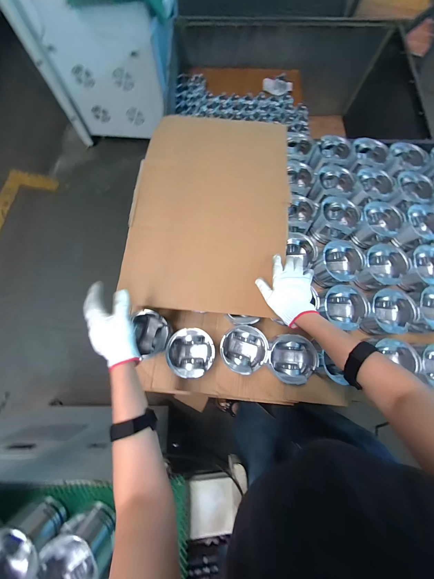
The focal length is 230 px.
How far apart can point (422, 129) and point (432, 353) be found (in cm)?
105.9

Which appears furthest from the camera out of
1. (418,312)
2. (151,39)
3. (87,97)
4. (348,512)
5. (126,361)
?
(87,97)

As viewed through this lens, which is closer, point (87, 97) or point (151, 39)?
point (151, 39)

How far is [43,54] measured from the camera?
119.8cm

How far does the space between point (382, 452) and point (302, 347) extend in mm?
240

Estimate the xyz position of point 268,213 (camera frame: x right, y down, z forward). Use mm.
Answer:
(145, -214, 637)

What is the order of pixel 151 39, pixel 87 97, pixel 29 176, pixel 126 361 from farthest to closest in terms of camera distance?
pixel 29 176 > pixel 87 97 > pixel 151 39 > pixel 126 361

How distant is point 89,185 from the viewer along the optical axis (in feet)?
5.28

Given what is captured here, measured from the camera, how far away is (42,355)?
1.35 m

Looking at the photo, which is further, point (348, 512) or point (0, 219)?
point (0, 219)

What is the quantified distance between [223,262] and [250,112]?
38.77 inches

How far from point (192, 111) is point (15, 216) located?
1350 millimetres

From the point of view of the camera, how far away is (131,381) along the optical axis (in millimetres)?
386

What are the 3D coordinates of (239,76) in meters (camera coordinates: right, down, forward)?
(0.121, -1.163, 1.232)

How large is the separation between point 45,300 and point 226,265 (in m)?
1.45

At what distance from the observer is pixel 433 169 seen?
69.6 centimetres

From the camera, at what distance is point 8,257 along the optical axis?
4.778 ft

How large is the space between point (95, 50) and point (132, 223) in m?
1.32

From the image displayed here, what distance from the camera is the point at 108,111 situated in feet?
4.94

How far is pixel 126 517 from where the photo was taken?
0.932ft

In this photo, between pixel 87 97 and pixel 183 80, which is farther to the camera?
pixel 87 97

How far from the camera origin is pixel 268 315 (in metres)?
0.56

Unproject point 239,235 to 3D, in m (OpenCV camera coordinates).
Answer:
(0.063, -0.152, 0.639)
